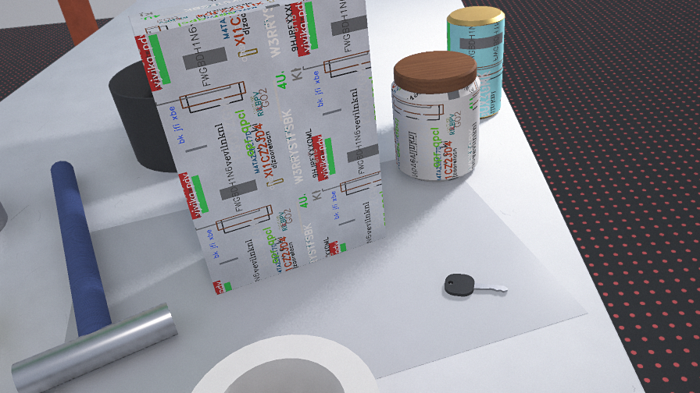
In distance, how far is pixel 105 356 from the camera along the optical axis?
40.9cm

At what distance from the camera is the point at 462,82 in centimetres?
52.9

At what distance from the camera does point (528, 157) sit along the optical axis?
609 mm

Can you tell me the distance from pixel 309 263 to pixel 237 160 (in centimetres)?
12.4

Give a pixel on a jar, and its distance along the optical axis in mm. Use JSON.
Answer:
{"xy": [436, 115], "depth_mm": 537}

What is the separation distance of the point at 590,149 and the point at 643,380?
3.609 ft

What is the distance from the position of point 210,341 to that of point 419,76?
0.983ft

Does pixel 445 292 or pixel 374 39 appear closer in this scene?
pixel 445 292

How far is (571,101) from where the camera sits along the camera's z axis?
2.549 m

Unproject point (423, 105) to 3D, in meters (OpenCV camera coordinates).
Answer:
(0.070, -0.086, 0.535)

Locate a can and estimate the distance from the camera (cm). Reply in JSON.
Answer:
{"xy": [483, 46], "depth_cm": 64.1}

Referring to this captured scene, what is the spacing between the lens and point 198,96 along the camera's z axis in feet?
1.272

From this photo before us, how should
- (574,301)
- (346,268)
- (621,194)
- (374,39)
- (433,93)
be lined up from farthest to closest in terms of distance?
1. (621,194)
2. (374,39)
3. (433,93)
4. (346,268)
5. (574,301)

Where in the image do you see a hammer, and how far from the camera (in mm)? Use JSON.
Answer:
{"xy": [88, 306], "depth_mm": 441}

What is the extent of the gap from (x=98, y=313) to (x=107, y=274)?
0.278 ft

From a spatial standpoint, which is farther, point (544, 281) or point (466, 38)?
point (466, 38)

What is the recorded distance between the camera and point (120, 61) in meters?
1.042

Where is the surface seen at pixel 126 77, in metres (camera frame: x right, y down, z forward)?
(-0.280, -0.149, 0.706)

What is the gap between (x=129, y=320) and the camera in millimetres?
422

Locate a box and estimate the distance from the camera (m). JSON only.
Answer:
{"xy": [268, 129], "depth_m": 0.419}

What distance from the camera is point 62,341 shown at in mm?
449
